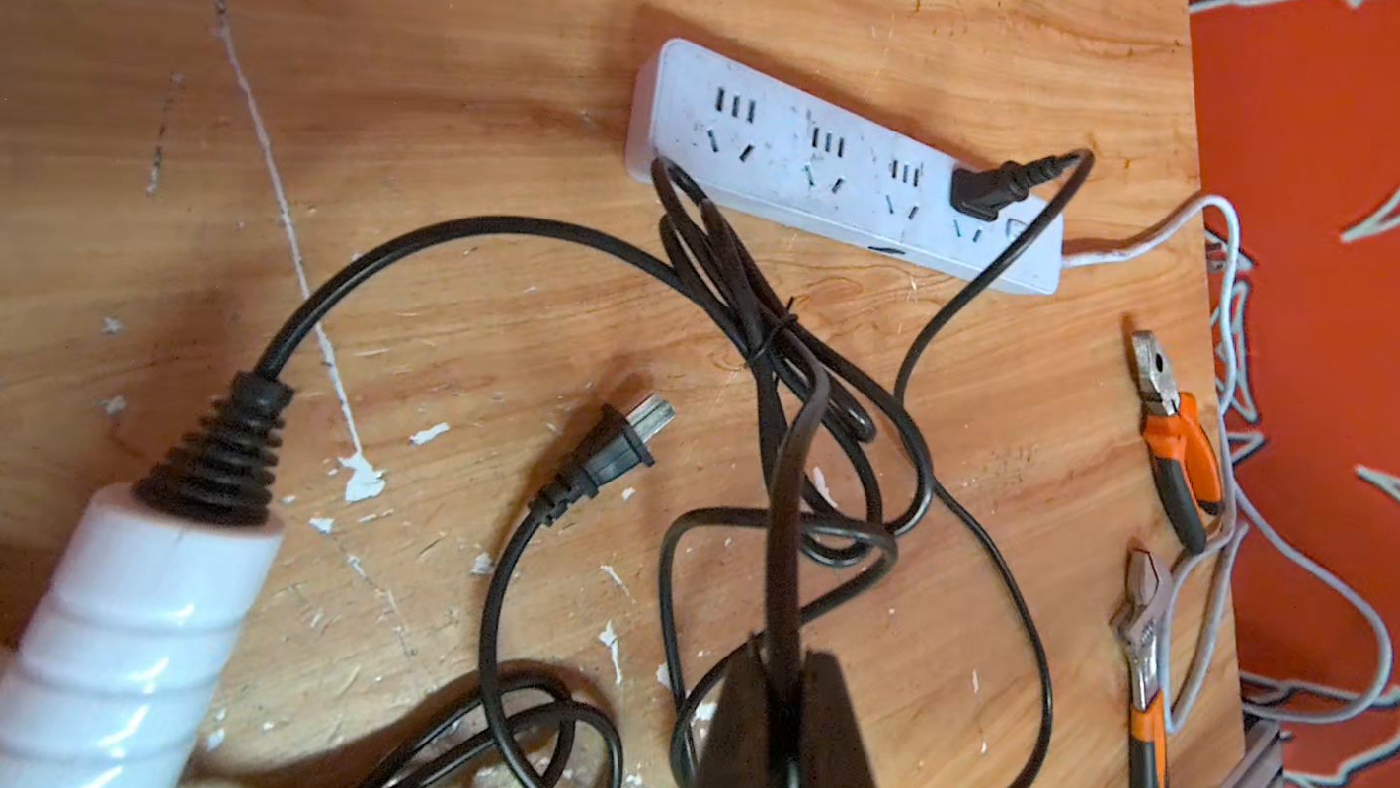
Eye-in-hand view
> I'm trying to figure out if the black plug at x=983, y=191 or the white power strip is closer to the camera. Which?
The white power strip
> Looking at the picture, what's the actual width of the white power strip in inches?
2.0 inches
